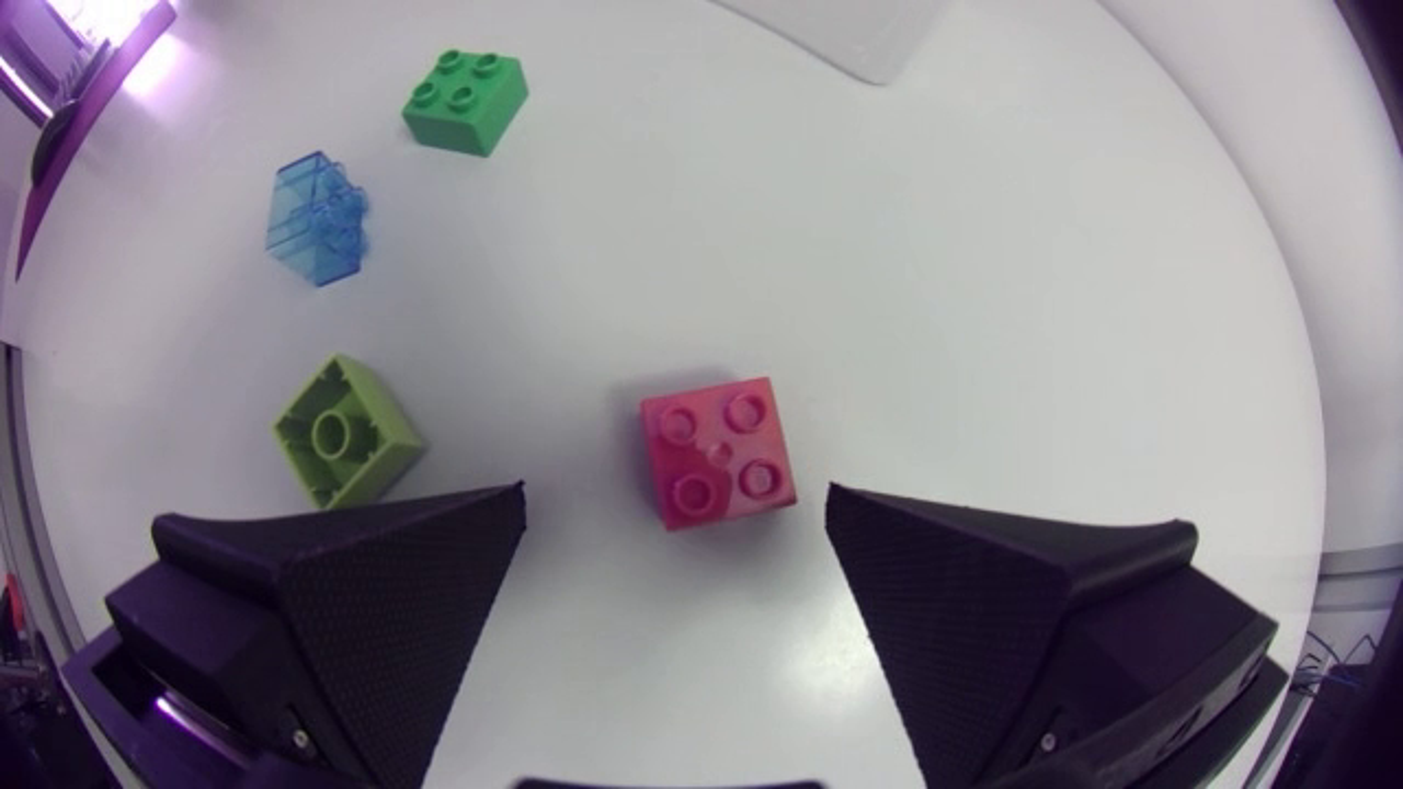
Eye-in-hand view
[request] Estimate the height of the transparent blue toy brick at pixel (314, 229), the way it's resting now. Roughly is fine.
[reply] 31mm
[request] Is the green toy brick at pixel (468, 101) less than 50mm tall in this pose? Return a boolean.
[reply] True
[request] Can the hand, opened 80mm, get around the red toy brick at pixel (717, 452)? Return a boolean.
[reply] True
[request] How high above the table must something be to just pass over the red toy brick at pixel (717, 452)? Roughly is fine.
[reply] 22mm
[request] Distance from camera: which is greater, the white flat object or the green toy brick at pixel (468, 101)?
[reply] The white flat object
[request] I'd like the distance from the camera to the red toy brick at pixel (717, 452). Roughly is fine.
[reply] 115mm
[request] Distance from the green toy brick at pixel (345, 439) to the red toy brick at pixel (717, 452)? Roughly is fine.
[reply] 103mm
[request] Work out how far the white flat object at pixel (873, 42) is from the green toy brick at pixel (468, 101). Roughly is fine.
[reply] 166mm
